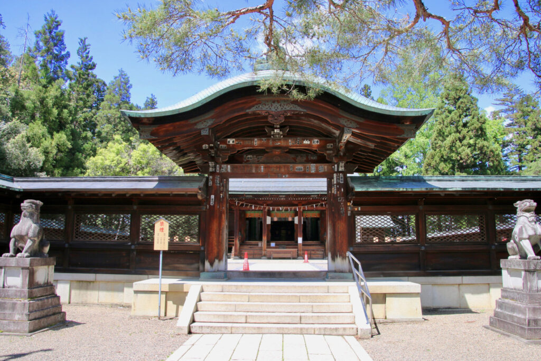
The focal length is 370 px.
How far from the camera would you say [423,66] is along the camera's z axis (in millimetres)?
6504

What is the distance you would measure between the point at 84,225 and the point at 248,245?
12.2 metres

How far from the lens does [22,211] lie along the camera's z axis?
6.93 meters

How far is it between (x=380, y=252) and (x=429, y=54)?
4.56m

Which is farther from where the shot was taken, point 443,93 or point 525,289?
point 443,93

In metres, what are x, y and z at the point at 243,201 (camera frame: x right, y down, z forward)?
(-1.34, 1.03, 18.36)

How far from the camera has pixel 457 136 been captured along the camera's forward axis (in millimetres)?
23172

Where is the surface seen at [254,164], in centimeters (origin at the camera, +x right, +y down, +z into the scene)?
(-40, -40, 904)

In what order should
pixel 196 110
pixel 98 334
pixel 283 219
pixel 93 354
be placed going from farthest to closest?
pixel 283 219 → pixel 196 110 → pixel 98 334 → pixel 93 354

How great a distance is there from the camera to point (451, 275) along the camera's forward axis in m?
8.75

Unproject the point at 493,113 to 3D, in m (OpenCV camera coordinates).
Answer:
(18.05, -5.40, 29.64)

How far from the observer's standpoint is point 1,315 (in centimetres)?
632

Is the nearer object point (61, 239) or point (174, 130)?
point (174, 130)

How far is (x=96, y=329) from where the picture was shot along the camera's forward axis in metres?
6.66

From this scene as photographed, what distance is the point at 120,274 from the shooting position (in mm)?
9023

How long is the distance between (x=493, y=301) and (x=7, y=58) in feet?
115

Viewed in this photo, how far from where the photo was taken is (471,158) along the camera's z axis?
22719mm

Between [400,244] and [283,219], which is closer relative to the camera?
[400,244]

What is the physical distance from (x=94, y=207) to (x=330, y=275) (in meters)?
6.14

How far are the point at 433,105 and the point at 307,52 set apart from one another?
82.6 ft

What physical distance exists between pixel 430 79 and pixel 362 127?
1603mm

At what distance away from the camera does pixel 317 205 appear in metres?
20.1

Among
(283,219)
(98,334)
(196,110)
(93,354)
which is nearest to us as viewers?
(93,354)
